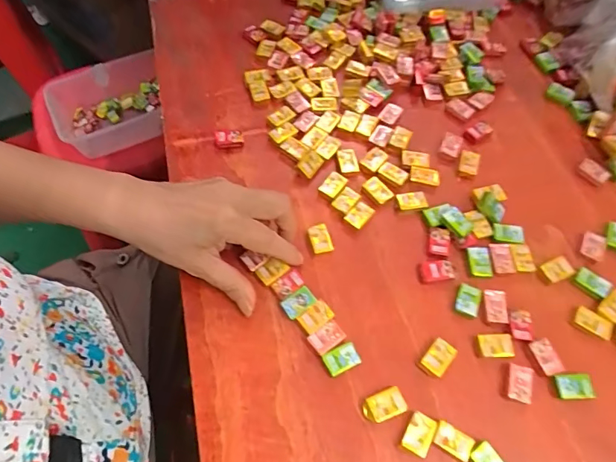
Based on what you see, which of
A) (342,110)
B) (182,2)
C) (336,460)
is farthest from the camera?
(182,2)

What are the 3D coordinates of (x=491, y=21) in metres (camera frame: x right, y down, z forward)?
(0.212, -0.242, 0.504)

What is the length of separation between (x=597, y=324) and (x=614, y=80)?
226 millimetres

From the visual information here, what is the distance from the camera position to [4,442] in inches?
7.95

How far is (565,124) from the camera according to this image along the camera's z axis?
44.3cm

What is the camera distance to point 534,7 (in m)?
0.519

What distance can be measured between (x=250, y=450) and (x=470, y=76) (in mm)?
405

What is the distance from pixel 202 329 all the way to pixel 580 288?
305mm

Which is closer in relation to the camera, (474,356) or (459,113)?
(474,356)

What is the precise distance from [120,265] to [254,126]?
0.201 meters

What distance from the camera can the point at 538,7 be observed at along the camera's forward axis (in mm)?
518

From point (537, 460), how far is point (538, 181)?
0.250 m

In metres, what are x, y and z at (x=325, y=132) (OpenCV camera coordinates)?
(0.016, -0.095, 0.409)

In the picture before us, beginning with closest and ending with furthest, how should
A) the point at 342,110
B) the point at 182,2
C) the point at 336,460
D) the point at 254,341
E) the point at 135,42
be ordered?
the point at 336,460
the point at 254,341
the point at 342,110
the point at 182,2
the point at 135,42

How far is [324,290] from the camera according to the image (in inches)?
13.64

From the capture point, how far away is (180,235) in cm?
29.5

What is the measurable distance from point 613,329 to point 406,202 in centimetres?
18.5

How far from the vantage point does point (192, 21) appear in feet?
1.540

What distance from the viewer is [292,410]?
30.2 cm

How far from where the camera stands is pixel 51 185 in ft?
0.942

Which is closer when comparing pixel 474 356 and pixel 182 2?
pixel 474 356

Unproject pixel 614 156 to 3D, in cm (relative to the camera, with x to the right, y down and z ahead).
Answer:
(28.6, -7.0, 41.4)

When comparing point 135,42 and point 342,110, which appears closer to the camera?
point 342,110
